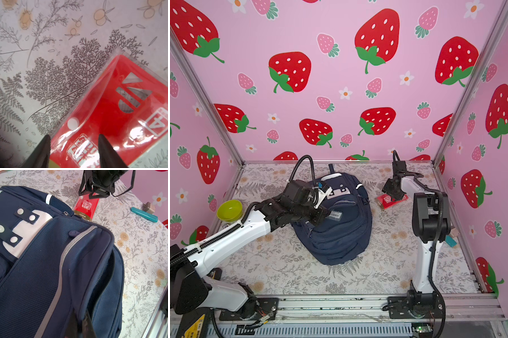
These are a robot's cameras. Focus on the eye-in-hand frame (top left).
Operator: Estimate how much forward motion is left before the fingertips draw level with the red plastic pouch at (125, 102). [mm] Number only.
Robot: 15
Operator: If I wanted my jaws lined up with the red plastic pouch at (125, 102), how far would I slide sideways, in mm? Number only. Positive means left.
Robot: -51
Operator: by how far is the red plastic pouch at (125, 102) above or below the gripper axis in the wrist cam image
[mm] Number only. Count down as positive.
Robot: -30
